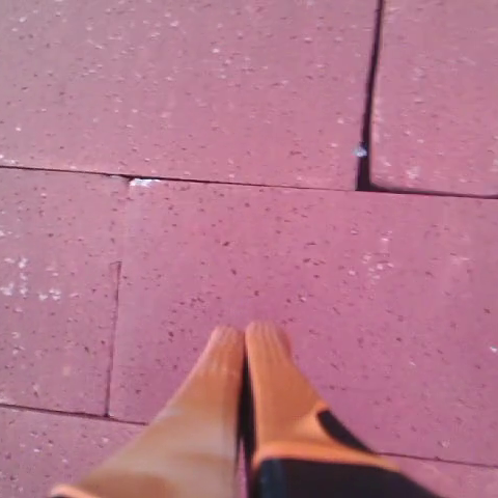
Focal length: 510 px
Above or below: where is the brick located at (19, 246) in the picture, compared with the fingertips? above
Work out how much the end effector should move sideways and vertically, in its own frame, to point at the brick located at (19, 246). left by 11.4 cm; down by 2.8 cm
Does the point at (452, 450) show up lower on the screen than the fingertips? yes
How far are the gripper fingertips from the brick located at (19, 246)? 18.2 cm
